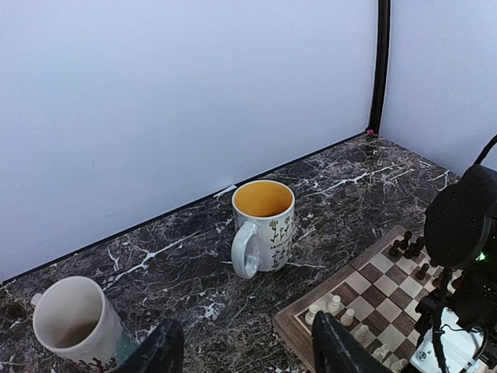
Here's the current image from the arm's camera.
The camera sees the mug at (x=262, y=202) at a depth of 409 millimeters.
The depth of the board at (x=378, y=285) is 331 millimeters.
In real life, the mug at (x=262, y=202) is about 138 millimeters long.
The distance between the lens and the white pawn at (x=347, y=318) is 284 millimeters.
